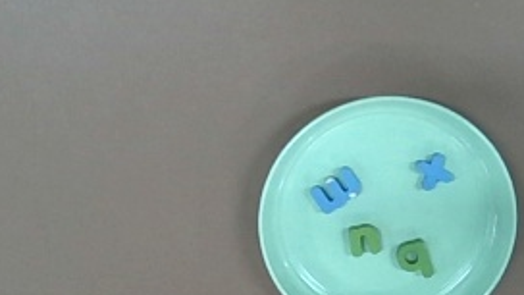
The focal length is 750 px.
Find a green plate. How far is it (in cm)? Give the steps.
Position in the image: (388, 222)
Opposite edges: (259, 220), (515, 220)
Size in the image = 515 - 259 = 256 px
Actual size ≈ 20.0 cm
Distance = focal length × actual size / size in the image = 750 × 20.0 / 256 = 58.6 cm
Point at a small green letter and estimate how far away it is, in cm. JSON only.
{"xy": [413, 257], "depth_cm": 60.4}
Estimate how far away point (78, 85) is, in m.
0.589
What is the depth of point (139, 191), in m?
0.607
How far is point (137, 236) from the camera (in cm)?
61.5
